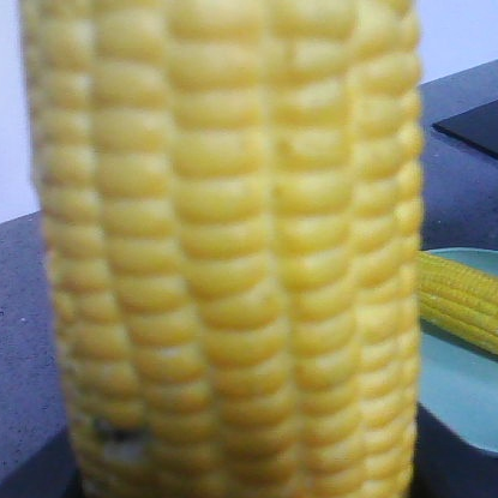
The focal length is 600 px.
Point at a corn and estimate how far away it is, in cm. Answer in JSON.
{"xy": [227, 144], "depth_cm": 6.1}
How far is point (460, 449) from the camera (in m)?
0.084
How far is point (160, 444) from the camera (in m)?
0.072
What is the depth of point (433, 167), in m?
0.663
